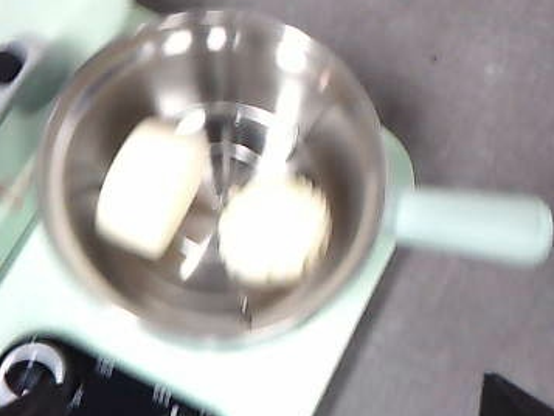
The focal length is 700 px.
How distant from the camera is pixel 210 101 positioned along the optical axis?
34.1cm

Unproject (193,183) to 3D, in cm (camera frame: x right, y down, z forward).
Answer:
(-3.9, -1.1, 32.4)

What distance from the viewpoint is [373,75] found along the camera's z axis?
1.565 feet

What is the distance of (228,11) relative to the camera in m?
0.318

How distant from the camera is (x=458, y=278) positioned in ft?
1.456

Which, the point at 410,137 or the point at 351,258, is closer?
the point at 351,258

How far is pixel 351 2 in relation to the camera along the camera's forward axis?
490mm

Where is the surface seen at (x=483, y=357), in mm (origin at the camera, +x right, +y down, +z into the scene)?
(128, 93, 431)

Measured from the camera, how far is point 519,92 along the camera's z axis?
1.570 feet

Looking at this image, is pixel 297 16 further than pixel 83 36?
Yes

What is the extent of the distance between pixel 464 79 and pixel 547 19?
7.5 cm

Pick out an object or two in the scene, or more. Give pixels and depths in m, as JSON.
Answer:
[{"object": "smooth cream block", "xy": [146, 185], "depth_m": 0.315}, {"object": "pot", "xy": [210, 174], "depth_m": 0.340}]

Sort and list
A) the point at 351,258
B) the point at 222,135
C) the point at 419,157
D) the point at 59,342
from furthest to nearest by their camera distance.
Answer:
the point at 419,157 → the point at 59,342 → the point at 222,135 → the point at 351,258

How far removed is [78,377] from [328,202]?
0.528ft

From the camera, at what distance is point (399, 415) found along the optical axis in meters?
0.420

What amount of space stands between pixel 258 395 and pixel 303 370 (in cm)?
2.7

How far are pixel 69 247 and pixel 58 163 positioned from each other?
0.124ft

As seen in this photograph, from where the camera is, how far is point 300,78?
0.319m
